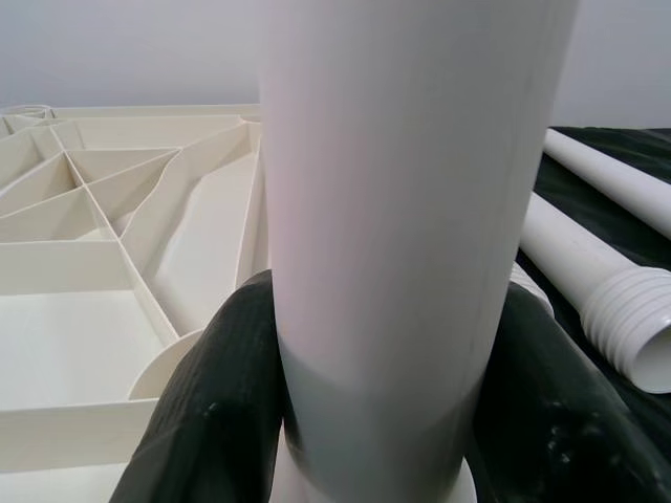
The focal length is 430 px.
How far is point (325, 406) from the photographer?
0.062 m

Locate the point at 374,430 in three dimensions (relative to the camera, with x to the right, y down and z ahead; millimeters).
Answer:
(6, 27, 61)

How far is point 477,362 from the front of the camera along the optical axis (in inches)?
2.39

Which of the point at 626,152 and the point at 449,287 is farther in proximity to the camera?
the point at 626,152

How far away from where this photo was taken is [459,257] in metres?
0.052

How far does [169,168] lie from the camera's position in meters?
0.302

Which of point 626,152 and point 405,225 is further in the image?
point 626,152

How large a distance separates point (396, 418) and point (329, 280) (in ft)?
0.077

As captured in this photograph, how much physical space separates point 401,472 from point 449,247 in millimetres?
38

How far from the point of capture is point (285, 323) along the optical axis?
0.061 metres

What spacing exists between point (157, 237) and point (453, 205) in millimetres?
246

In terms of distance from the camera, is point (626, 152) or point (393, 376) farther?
point (626, 152)

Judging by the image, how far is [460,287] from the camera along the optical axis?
5.3 centimetres

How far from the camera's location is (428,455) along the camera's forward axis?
65 mm

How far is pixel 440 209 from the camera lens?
5.1 cm

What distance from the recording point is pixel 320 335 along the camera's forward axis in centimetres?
5.7

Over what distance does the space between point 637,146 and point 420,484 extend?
50.7 cm

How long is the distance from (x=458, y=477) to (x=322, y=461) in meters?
0.025

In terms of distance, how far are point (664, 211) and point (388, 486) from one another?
1.009ft

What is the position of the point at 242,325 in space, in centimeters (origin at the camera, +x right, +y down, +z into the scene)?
(-1.4, 1.2, 6.4)

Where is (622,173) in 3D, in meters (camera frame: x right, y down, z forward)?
(0.221, -0.058, 0.326)
